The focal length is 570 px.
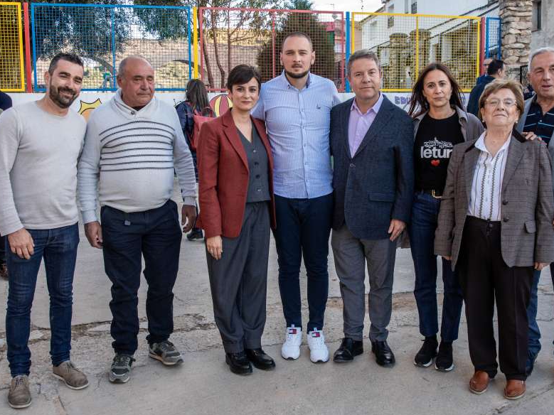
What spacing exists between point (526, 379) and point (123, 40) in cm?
1079

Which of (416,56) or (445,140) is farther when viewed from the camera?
(416,56)

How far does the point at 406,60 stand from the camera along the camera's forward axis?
45.9 ft

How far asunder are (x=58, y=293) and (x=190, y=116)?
144 inches

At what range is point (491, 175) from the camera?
3.07 meters

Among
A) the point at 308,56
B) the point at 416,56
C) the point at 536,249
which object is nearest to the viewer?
the point at 536,249

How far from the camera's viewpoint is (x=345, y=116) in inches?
140

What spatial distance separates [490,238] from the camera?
3.08 metres

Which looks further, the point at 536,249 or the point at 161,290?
the point at 161,290

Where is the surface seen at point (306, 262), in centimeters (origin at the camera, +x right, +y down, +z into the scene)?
(20, 36, 371)

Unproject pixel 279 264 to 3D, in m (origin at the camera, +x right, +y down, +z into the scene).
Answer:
(0.02, 0.37, 3.76)

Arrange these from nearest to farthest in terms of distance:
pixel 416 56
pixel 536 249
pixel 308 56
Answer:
pixel 536 249, pixel 308 56, pixel 416 56

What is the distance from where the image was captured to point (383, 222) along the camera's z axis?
138 inches

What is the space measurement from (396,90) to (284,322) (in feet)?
34.0

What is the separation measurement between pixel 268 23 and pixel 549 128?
34.5ft

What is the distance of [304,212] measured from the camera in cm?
360

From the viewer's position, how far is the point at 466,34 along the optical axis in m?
13.9

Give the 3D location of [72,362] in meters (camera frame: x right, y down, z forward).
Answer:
(-1.24, 0.94, 3.56)

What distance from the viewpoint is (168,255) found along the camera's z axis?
3560 millimetres

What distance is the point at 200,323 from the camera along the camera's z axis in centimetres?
436

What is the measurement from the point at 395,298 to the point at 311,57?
2.23m

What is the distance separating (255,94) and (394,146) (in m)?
0.90
